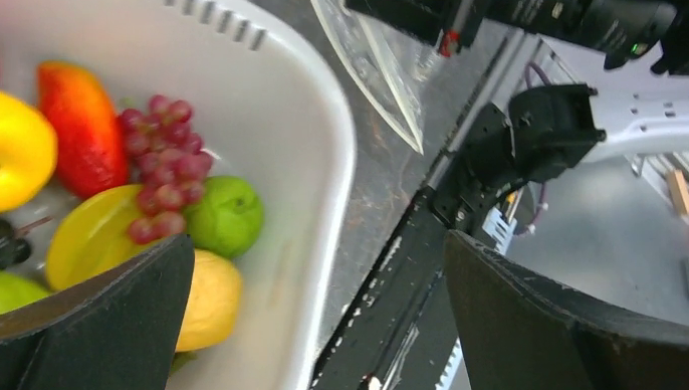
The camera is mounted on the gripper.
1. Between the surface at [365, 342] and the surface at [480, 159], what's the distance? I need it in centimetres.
24.8 centimeters
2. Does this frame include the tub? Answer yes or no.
yes
